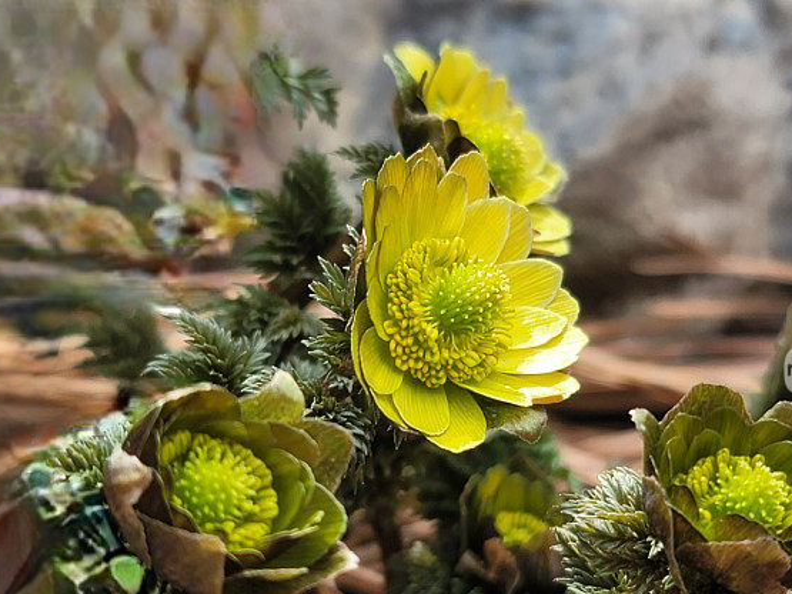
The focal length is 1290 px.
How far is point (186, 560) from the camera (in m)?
0.141
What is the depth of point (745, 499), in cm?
15.0
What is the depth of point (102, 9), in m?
0.226
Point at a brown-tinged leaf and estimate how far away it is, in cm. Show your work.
Location: (742, 567)
Edge pixels: (677, 549), (787, 590)
Apparent span = sqrt((787 - 677)**2 + (590 - 549)**2) = 117 px
Physical span ~ 1.3 cm
Distance = focal length * physical span / apparent span = 1290 * 1.3 / 117 = 14.3 cm
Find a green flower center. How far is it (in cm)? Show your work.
Location: (445, 313)
Edge pixels: (437, 239), (454, 380)
Apparent span = sqrt((454 - 437)**2 + (380 - 239)**2) = 142 px
Physical span ~ 1.8 cm
Distance = focal length * physical span / apparent span = 1290 * 1.8 / 142 = 16.4 cm
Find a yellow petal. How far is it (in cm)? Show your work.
Location: (545, 354)
Edge pixels: (497, 370), (588, 340)
Apparent span = sqrt((588 - 497)**2 + (370 - 340)**2) = 96 px
Physical span ~ 1.3 cm
Distance = focal length * physical span / apparent span = 1290 * 1.3 / 96 = 17.5 cm
